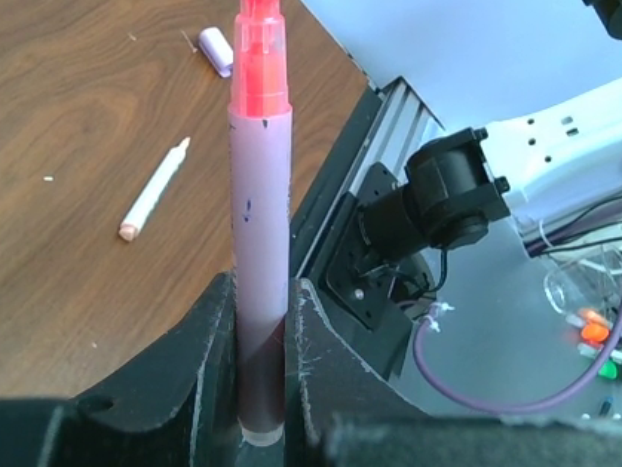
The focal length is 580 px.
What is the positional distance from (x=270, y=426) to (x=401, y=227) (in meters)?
0.41

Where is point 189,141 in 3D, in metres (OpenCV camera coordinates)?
(-0.100, -0.075, 0.467)

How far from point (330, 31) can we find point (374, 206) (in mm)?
330

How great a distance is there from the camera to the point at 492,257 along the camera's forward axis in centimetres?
74.9

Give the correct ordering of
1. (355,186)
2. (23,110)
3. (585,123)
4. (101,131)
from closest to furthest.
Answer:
(23,110), (101,131), (585,123), (355,186)

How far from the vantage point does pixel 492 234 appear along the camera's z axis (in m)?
0.78

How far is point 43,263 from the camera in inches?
13.52

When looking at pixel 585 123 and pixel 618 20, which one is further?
pixel 585 123

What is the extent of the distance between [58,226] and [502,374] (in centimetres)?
49.4

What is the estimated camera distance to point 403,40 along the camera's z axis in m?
0.75

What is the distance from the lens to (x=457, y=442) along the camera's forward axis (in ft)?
0.11

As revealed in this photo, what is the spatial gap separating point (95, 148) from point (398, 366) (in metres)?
0.32

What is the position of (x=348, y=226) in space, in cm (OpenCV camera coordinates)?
(3.5, -0.8, 55.0)

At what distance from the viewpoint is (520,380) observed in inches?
26.41

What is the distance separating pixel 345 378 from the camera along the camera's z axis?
0.277 feet

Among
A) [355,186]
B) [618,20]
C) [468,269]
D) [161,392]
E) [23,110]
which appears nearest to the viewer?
[161,392]

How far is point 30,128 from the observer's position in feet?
1.21

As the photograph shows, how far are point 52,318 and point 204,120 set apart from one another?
0.22m

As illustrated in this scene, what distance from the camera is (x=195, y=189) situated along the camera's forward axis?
451mm

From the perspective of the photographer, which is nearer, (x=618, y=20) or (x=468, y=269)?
(x=618, y=20)

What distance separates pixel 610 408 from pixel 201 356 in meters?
0.84

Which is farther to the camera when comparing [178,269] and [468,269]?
[468,269]

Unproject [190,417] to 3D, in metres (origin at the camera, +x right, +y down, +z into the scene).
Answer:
(-0.014, 0.022, 0.069)
